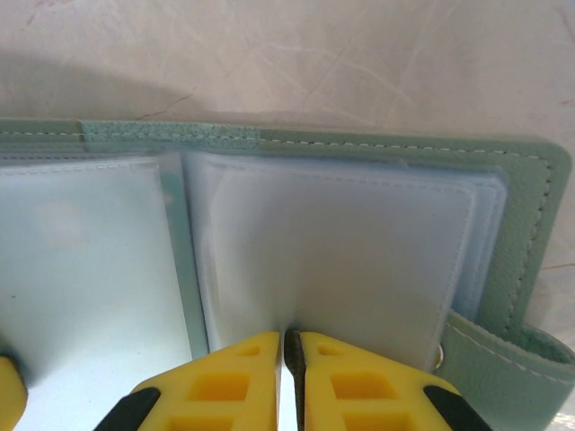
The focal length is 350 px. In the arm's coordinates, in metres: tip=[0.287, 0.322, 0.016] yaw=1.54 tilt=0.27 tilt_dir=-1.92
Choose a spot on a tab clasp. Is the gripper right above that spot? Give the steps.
Tab clasp: pixel (503, 358)
Spot straight below the gripper: (288, 349)
Error right in the picture: about 0.046 m
Error up in the picture: about 0.016 m (measured in the arm's xy plane; from this camera angle, the point appears below the landing spot)
Picture right, in the arm's axes = (cos(yaw), sin(yaw)) = (cos(1.54), sin(1.54)) = (0.031, 1.000)
Picture up, in the arm's axes = (-sin(yaw), cos(yaw)) = (-1.000, 0.031)
Move = error right * picture right + error up * picture up = 0.046 * (0.031, 1.000) + 0.016 * (-1.000, 0.031) = (-0.015, 0.046) m
Goal = tip + move = (0.287, 0.322) + (-0.015, 0.046) = (0.272, 0.368) m
Distance to move = sqrt((-0.015)^2 + 0.046^2) = 0.048 m
Lined up (within 0.02 m)? 0.048 >= 0.02, so no
